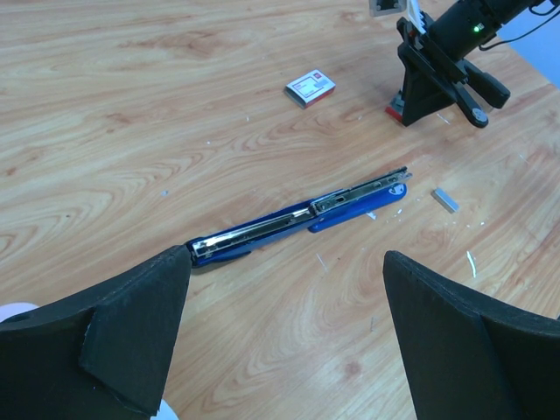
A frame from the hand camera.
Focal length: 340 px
Next: point (494, 169) or point (220, 257), which is closer to the camera?
Point (220, 257).
I'd like the distance from the camera to point (173, 178). Measure in inches. Roughly is fine.
14 inches.
Does point (95, 185) fall at a range of less than 18 inches from the camera? (Y/N)
Y.
